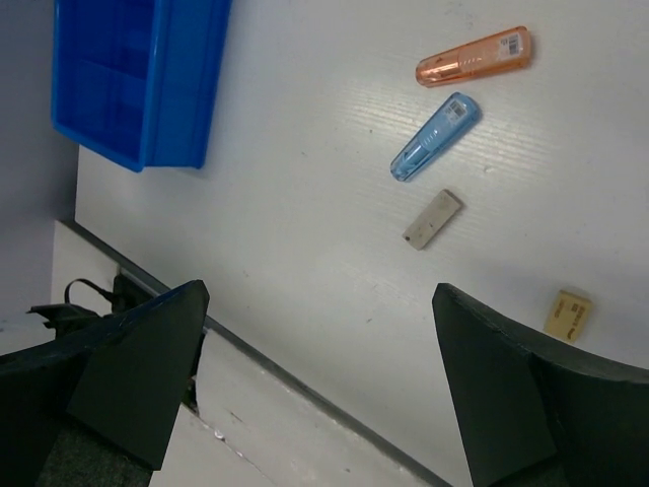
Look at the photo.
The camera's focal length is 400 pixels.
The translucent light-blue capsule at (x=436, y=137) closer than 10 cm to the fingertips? no
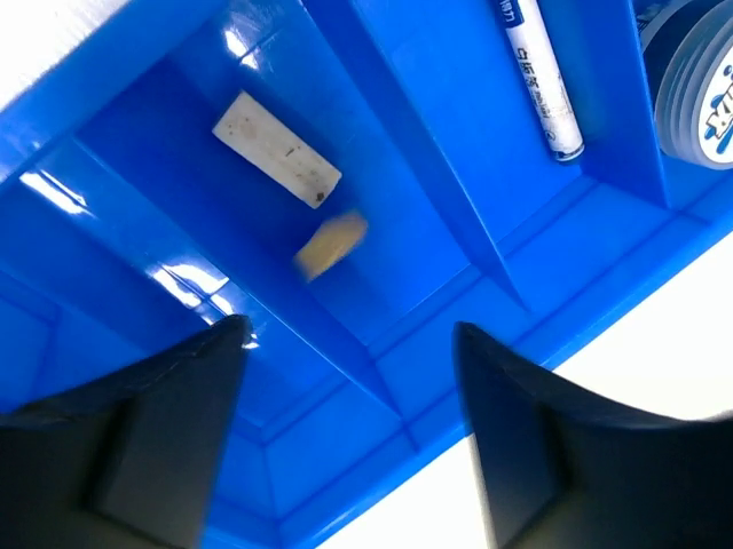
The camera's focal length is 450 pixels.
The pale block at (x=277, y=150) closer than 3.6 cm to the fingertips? no
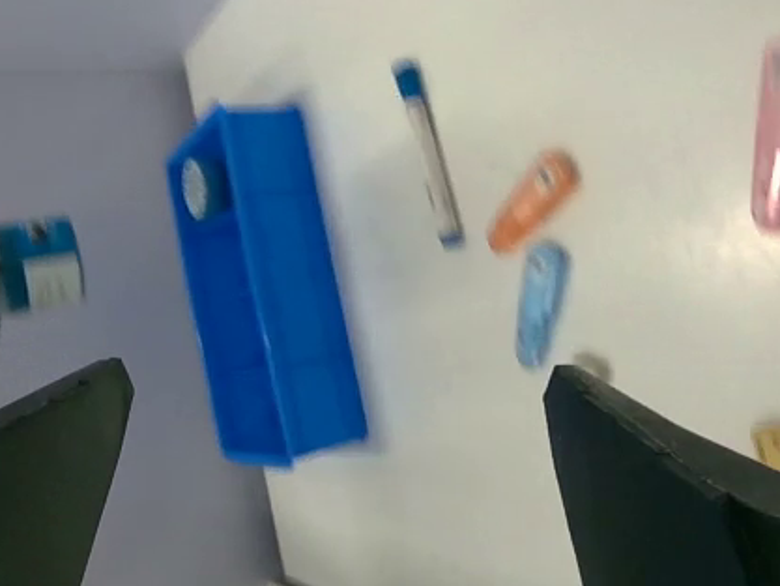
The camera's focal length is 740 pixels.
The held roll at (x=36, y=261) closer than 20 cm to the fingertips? no
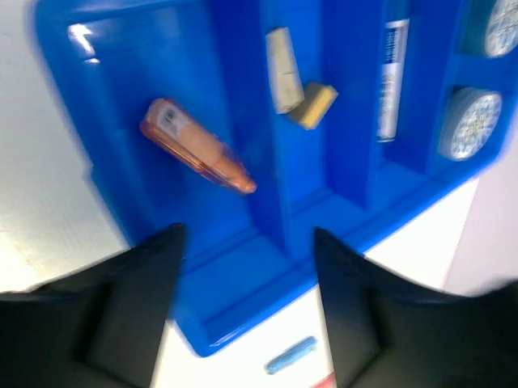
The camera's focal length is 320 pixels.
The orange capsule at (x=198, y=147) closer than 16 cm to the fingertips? yes
